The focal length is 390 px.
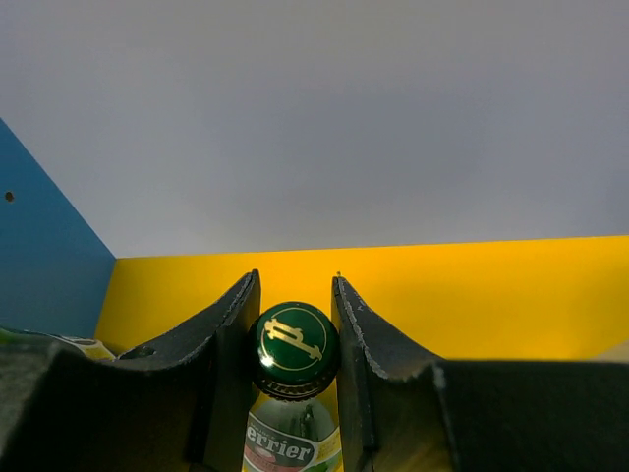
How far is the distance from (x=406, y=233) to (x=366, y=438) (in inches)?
22.72

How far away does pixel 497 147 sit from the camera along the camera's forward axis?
1.578ft

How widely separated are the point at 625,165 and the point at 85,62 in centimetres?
66.3

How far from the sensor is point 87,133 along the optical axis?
0.45 m

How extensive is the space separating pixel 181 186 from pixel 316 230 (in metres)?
0.21

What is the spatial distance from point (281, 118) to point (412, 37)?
0.528 feet

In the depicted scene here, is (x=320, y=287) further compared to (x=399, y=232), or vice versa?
(x=399, y=232)

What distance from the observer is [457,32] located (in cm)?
36.3

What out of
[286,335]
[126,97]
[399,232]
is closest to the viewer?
[286,335]

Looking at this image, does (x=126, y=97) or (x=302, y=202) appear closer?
(x=126, y=97)

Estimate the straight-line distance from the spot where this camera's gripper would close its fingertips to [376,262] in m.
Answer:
0.20

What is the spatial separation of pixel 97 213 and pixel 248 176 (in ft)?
0.80

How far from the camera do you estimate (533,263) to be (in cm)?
33.6

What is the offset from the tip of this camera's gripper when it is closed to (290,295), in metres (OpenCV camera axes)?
(-0.013, 0.031, 0.177)

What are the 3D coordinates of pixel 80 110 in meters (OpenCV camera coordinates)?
(-0.262, -0.144, 0.427)

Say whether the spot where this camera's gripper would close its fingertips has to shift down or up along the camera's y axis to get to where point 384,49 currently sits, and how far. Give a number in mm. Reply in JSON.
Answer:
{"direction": "up", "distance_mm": 204}

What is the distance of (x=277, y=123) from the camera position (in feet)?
1.47

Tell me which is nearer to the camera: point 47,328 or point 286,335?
point 286,335

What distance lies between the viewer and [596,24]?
0.36 m

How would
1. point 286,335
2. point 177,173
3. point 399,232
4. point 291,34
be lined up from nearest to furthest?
point 286,335 < point 291,34 < point 177,173 < point 399,232

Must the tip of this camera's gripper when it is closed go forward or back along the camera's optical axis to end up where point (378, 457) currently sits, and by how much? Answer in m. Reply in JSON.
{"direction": "back", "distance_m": 0.090}

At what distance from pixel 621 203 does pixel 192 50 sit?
24.78 inches

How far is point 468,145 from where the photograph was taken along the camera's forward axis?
477 mm

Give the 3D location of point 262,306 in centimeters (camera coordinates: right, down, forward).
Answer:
(-4.2, 5.7, 32.2)

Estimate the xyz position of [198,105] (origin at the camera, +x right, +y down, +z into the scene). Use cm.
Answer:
(-12.8, -14.8, 42.6)

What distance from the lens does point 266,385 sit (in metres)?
0.11

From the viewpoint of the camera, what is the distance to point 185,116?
0.44 meters
